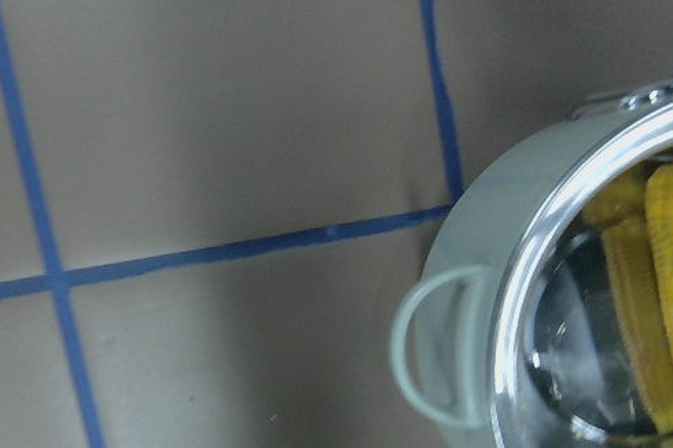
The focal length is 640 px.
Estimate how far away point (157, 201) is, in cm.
37.6
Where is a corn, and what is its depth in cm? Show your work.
Pixel: (631, 278)
Edges: (621, 221), (665, 432)
Span in the image = sqrt((665 - 621)^2 + (432 - 221)^2) = 216 px
Real span ≈ 12.4 cm
Depth = focal length * real span / span in the image = 640 * 12.4 / 216 = 36.7 cm
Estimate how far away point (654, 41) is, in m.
0.38
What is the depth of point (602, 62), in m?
0.38
